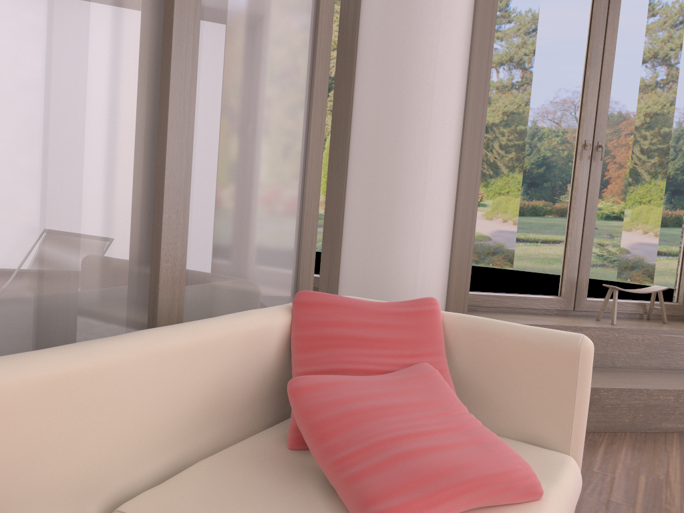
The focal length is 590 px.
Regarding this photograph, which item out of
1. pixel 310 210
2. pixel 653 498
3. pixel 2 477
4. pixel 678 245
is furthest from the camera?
pixel 678 245

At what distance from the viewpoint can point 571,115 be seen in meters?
3.72

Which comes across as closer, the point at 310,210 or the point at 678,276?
the point at 310,210

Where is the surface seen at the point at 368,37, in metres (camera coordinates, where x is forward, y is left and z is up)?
(3.34, -0.15, 1.23)

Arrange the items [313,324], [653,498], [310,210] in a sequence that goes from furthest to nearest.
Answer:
[653,498] → [310,210] → [313,324]

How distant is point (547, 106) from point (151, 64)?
110 inches

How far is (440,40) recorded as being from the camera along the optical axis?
10.3 feet

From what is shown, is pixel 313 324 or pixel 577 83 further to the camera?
pixel 577 83

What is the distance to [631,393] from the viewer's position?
3.11 meters

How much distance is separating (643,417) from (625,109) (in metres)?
1.92

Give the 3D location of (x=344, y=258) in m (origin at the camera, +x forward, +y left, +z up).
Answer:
(3.47, -0.01, -0.01)

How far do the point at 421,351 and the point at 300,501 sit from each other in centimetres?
62

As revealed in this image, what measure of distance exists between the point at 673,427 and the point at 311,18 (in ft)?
9.16

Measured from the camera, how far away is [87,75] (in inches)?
55.8

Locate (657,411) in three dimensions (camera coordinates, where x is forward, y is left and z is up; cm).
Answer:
(315, -168, -82)

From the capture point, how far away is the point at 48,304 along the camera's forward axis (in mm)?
1397

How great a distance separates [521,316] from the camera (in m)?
3.63

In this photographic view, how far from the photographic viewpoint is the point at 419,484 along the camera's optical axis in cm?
120

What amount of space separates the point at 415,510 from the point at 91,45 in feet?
4.18

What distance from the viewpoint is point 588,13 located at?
367 cm

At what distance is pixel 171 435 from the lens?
1.37 meters

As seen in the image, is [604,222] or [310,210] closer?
[310,210]

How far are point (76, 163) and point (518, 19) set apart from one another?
301 centimetres
